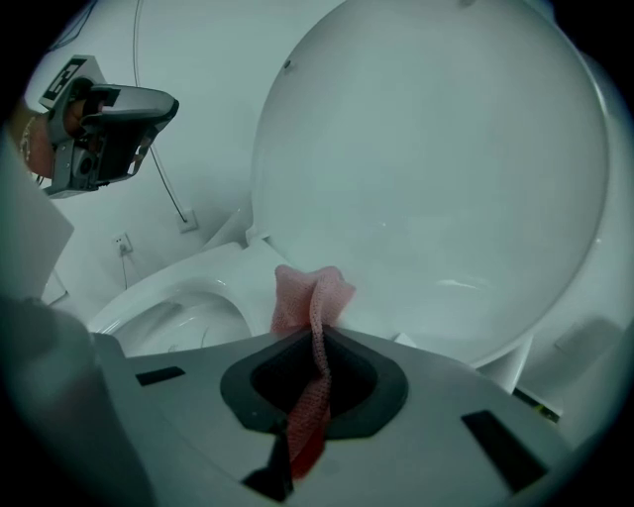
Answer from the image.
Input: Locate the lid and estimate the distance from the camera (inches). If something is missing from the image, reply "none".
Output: (435, 168), 3.1 inches
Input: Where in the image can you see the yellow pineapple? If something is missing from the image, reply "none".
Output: none
